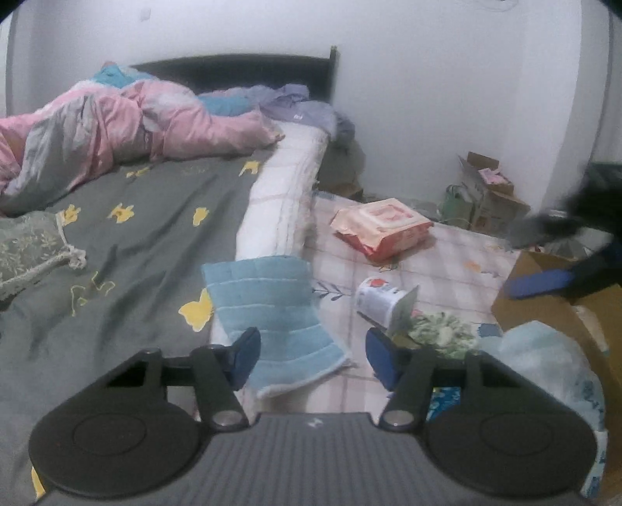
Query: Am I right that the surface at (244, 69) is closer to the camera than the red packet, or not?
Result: No
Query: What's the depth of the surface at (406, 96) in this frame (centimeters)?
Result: Roughly 150.3 cm from the viewpoint.
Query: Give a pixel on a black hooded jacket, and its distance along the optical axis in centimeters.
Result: I can't find the black hooded jacket in this picture.
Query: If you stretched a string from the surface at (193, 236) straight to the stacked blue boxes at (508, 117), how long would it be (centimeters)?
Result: I don't see any stacked blue boxes in this image.
